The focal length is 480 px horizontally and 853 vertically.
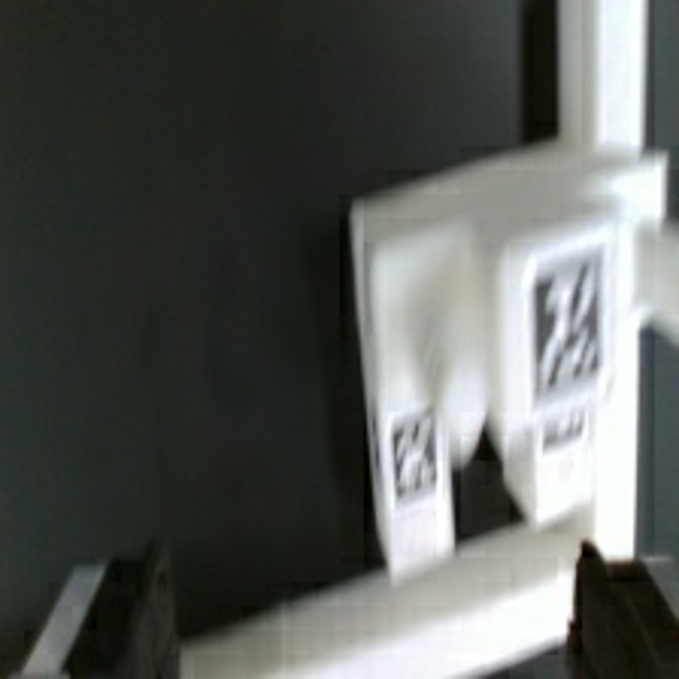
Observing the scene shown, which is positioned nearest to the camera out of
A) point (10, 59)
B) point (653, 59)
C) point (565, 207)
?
point (565, 207)

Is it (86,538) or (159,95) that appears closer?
(159,95)

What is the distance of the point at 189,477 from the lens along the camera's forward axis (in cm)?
23.9

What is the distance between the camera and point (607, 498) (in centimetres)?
22.8

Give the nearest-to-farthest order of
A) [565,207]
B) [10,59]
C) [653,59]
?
[565,207]
[10,59]
[653,59]

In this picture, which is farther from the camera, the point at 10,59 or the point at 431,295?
the point at 10,59

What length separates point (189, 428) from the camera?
0.236 m

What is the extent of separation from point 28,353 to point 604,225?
0.781 feet

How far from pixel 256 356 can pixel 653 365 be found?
0.206m

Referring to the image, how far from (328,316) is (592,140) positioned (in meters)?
0.125

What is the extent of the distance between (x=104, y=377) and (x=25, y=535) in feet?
0.203

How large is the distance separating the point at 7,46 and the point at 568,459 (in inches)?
10.54

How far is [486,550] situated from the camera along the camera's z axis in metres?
0.250

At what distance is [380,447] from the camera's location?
0.217m

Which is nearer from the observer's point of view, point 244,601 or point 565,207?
point 565,207

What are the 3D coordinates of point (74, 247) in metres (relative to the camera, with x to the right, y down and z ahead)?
(-0.123, -0.022, 0.219)

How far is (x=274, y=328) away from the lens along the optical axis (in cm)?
23.2

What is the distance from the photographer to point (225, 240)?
224mm

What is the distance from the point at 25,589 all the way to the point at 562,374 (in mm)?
253

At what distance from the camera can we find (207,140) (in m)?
0.217

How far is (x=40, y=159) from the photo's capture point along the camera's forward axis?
0.695 feet

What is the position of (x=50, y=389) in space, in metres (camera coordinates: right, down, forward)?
(-0.139, 0.015, 0.227)

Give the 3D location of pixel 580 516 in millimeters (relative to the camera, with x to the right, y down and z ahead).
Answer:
(116, 51, 237)
